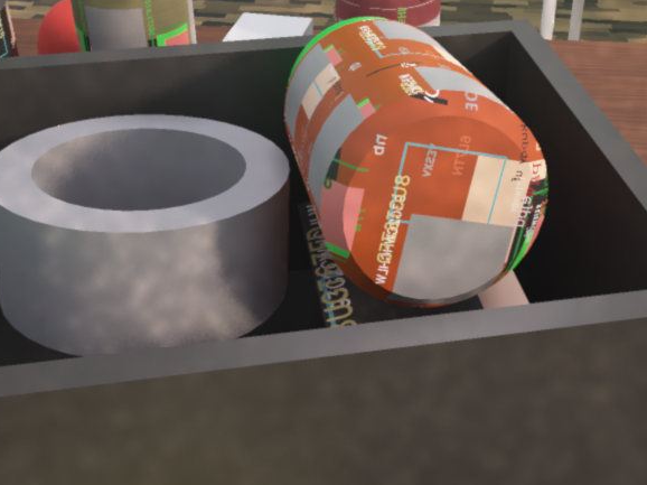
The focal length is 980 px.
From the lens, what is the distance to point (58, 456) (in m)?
0.26

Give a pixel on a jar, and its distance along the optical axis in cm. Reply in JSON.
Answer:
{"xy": [411, 164], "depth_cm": 28.4}

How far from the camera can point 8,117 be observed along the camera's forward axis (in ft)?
1.33

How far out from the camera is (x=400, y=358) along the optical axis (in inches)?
10.14

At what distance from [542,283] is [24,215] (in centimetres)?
21.3

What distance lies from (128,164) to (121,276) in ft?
0.30

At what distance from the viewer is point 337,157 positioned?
0.28m

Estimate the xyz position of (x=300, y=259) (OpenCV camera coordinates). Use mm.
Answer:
(-11, 8, 471)

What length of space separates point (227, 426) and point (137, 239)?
7.7 cm

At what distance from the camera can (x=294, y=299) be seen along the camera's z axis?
45.7 cm

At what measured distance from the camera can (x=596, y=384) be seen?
0.28 metres

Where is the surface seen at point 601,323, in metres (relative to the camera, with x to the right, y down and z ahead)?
(0.075, 0.022, 0.261)

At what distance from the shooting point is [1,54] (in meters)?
0.52

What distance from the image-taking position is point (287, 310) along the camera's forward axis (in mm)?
450
